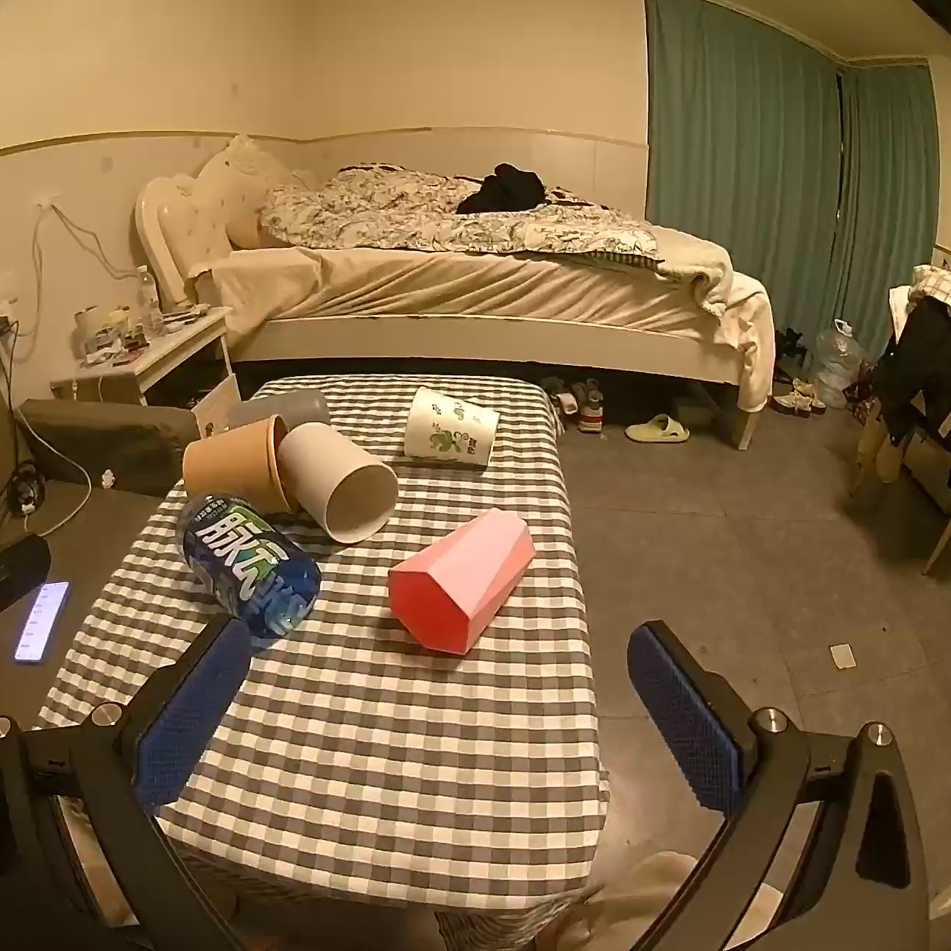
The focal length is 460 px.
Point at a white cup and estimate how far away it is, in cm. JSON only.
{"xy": [451, 430], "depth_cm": 40.6}
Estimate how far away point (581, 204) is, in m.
1.596
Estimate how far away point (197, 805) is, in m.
0.184
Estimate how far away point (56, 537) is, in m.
0.623
